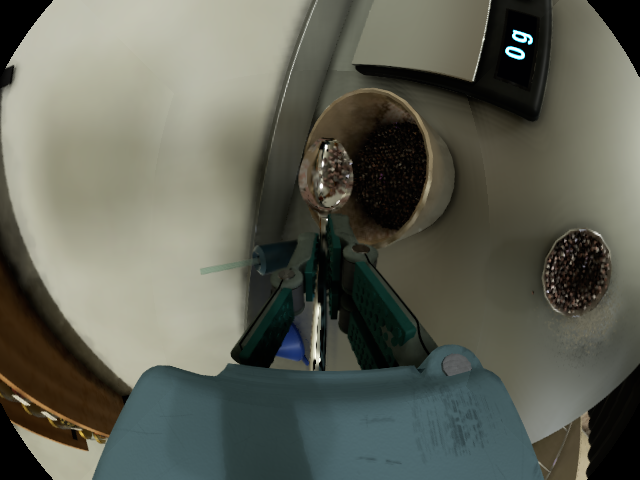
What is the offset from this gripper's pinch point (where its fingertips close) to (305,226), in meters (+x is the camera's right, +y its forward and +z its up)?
(-0.025, 0.219, 0.032)

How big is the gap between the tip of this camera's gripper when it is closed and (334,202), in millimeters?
46

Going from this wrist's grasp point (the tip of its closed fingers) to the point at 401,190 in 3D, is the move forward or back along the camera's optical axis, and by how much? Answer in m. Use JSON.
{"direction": "forward", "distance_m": 0.077}

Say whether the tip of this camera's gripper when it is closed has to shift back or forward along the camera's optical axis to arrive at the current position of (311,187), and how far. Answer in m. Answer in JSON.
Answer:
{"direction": "forward", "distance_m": 0.028}

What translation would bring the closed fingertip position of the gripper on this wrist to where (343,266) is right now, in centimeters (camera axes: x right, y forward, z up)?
(0.8, -4.0, -0.1)

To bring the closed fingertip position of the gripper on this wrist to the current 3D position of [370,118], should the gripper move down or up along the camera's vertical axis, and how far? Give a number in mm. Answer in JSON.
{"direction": "up", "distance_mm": 129}

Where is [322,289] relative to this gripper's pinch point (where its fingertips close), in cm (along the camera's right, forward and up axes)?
(0.0, 1.5, -2.4)

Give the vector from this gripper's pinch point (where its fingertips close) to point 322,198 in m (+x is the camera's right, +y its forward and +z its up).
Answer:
(0.000, 0.027, 0.041)

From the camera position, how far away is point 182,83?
0.174m

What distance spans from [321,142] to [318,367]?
174 mm

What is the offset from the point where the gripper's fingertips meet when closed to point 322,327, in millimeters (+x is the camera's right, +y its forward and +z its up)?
(0, 18, -53)

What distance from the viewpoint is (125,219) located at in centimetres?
21.7

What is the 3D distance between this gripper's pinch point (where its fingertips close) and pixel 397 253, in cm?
12.7

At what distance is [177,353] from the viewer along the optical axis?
1.404ft

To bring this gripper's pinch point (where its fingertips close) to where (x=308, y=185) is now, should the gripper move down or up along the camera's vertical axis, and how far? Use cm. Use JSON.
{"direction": "up", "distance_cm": 5.0}

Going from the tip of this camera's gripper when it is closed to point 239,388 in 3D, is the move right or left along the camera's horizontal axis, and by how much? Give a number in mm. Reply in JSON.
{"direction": "left", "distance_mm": 17}

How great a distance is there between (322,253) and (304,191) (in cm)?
4.7

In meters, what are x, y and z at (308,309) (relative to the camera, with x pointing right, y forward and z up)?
(-0.021, 0.377, -0.126)

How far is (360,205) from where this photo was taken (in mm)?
240
